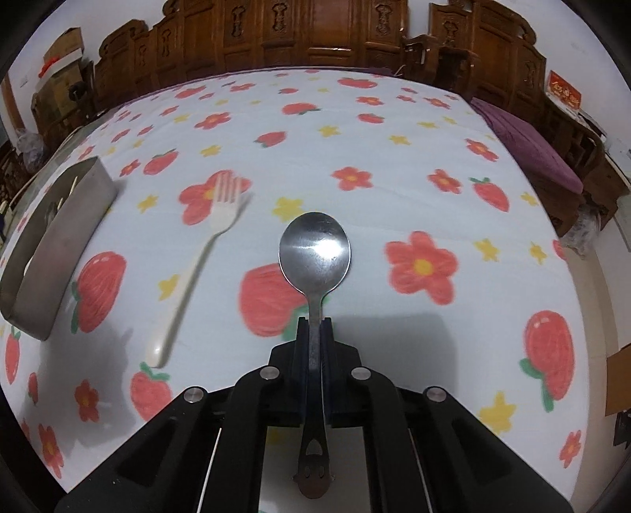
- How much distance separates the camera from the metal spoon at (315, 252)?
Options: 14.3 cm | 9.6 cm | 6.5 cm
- 14.3 cm
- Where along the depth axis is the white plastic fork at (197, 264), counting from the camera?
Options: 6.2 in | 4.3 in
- 6.2 in
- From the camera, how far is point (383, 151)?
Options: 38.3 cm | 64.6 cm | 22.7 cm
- 22.7 cm
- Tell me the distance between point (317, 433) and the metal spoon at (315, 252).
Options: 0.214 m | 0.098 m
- 0.098 m
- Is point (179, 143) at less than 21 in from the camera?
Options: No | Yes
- Yes
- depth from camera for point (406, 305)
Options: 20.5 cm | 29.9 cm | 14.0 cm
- 14.0 cm
